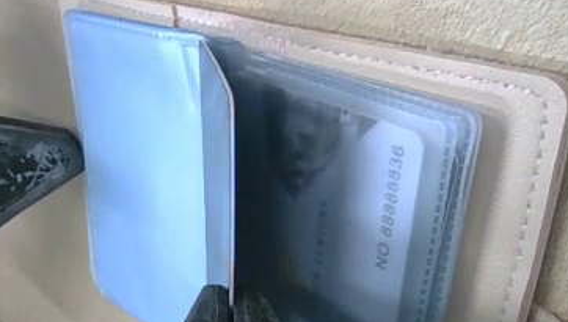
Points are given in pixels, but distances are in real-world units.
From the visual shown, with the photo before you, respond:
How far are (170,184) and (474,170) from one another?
0.087m

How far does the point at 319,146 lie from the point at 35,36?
0.464ft

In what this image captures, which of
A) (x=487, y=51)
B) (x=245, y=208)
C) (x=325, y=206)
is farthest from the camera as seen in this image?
(x=245, y=208)

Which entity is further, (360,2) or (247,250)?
(247,250)

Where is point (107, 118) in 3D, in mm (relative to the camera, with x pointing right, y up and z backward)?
(-51, 12, -197)

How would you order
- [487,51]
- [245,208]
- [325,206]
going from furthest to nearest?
[245,208] → [325,206] → [487,51]

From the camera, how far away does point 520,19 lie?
114 mm

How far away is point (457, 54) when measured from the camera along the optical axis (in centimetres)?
12.3

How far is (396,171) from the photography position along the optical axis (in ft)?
0.421

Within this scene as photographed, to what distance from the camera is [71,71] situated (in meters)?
0.205

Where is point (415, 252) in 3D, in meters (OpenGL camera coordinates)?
(0.024, -0.017, -0.129)

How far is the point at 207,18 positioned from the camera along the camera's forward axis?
0.168 m

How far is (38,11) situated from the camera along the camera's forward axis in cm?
23.3

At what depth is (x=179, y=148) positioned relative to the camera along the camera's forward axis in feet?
0.573

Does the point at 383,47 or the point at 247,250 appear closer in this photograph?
the point at 383,47

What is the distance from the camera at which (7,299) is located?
33.3cm

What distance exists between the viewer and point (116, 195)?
0.667 feet

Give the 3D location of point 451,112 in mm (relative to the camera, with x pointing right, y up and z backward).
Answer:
(28, 8, -120)

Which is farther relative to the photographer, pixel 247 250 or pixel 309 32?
pixel 247 250

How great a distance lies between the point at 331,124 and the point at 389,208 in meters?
0.020

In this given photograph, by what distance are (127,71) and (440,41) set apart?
9.1cm

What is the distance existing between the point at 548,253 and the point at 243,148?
0.235ft

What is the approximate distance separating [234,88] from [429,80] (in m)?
0.050
